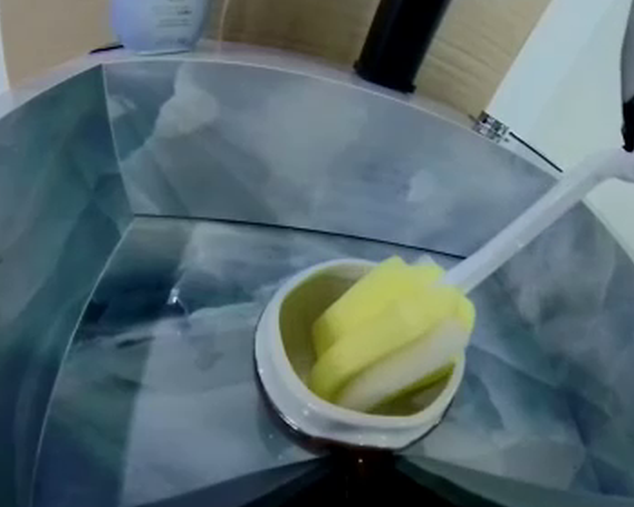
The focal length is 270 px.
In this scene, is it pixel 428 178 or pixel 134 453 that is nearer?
pixel 134 453

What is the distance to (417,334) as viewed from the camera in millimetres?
101

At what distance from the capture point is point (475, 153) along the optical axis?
209 millimetres

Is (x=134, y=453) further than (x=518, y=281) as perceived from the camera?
No

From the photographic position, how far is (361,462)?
0.265 ft

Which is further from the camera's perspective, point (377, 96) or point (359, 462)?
point (377, 96)

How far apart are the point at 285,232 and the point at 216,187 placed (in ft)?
0.236

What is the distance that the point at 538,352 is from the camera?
21.1 centimetres

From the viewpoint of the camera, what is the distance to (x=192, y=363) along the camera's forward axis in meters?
0.153

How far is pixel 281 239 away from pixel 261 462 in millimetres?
183

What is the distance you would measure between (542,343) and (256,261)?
293mm

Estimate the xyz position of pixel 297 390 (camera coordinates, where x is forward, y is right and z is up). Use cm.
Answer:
(8.6, -0.8, -4.6)

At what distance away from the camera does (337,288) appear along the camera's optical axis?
14.8cm

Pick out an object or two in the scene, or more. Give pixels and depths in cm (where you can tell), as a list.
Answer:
- cup (297, 395): 8.5 cm
- sink (4, 286)

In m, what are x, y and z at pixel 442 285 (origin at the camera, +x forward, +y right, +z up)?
(0.108, 0.053, -0.012)

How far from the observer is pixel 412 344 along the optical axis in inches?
3.95

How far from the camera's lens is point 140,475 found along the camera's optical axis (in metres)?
0.100

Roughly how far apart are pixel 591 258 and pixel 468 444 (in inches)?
8.21
